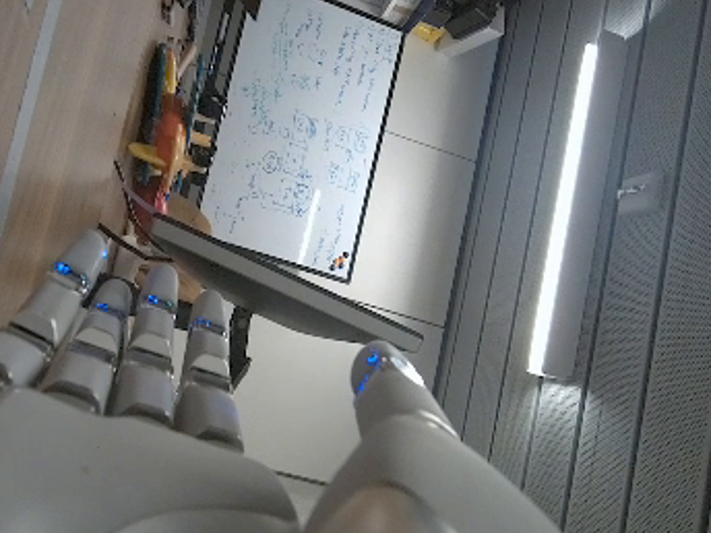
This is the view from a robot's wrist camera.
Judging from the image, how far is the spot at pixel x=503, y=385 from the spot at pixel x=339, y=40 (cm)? About 158.0 cm.
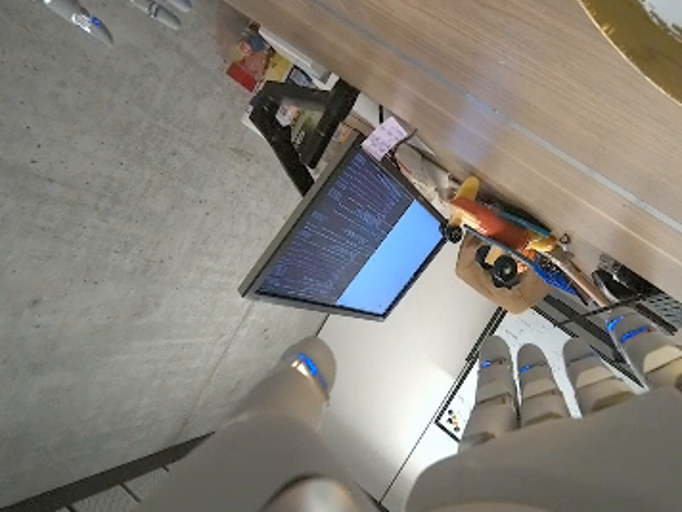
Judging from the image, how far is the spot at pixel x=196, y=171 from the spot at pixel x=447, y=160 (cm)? About 83.5 cm.
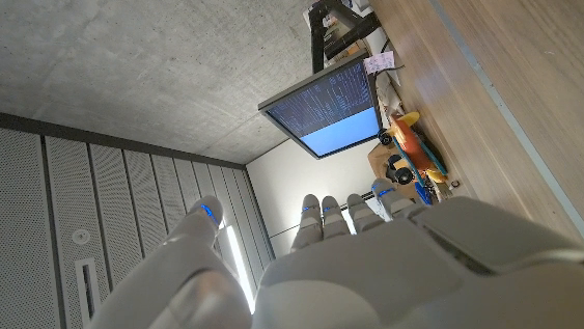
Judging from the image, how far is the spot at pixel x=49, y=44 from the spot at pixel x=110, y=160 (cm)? About 68.4 cm.
